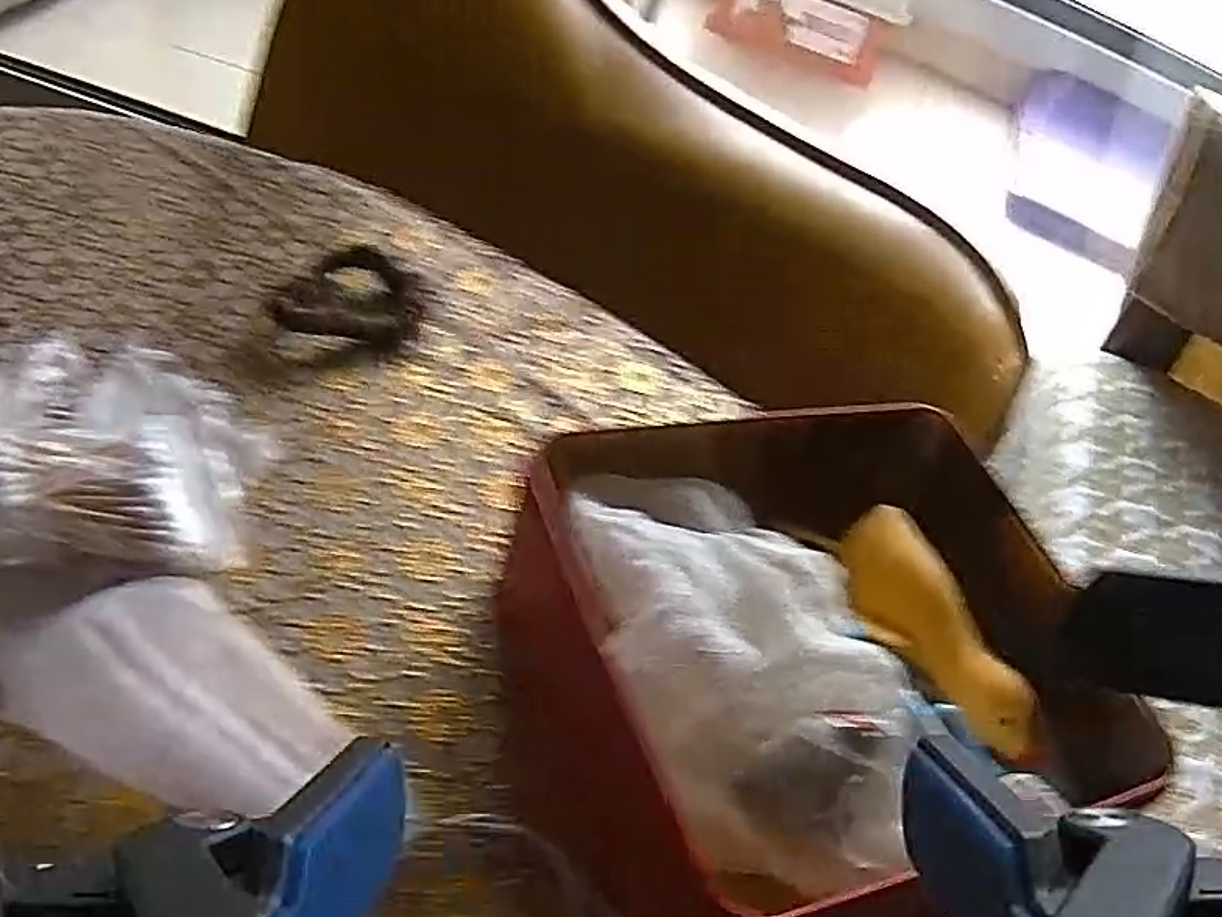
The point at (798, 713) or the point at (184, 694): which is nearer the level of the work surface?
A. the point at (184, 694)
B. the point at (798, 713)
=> A. the point at (184, 694)
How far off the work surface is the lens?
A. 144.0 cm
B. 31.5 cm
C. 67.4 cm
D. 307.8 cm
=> B. 31.5 cm
